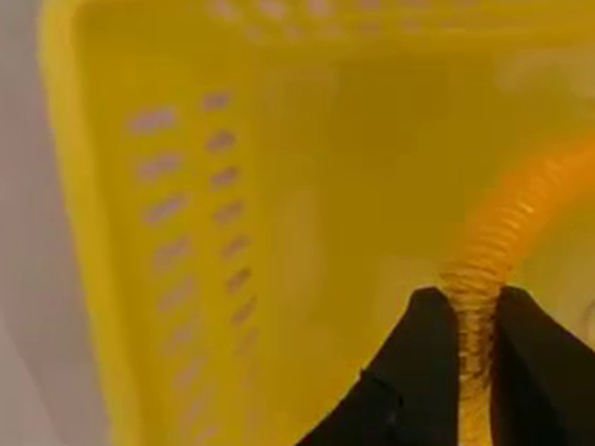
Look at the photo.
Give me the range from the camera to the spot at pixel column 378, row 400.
Depth: 69 millimeters.
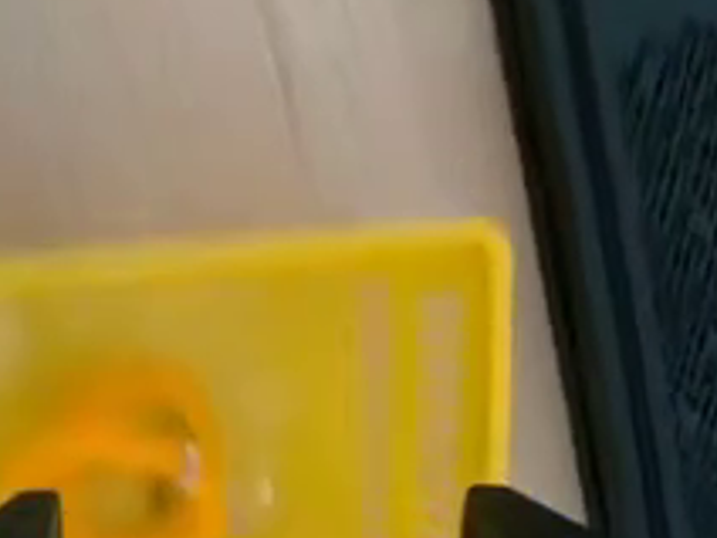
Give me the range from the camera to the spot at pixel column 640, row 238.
Depth: 328 millimeters.
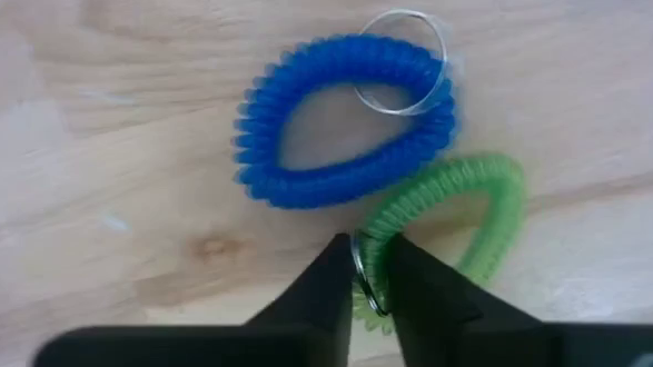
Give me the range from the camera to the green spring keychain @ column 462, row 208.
Depth: 98 millimeters.
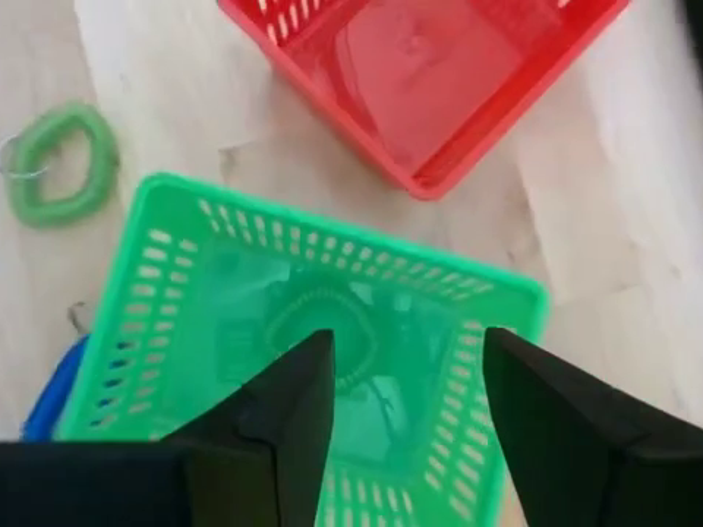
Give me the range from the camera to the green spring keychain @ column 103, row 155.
Depth: 215 millimeters.
